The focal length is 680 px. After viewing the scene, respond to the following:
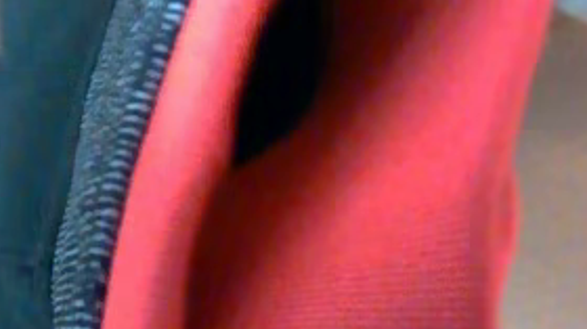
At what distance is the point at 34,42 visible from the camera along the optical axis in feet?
0.694

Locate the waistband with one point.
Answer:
[328,323]

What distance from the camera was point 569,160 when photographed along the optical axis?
7.79 inches

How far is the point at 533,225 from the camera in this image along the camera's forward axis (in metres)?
0.199

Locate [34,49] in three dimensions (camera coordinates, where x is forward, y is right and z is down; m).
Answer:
(0.212, -0.082, -0.037)

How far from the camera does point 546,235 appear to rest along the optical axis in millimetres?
198

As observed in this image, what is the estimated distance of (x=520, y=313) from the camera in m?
0.199

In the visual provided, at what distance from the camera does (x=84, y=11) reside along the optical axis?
0.210 metres

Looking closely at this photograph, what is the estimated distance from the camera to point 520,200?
19.9cm

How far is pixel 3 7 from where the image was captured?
8.38 inches
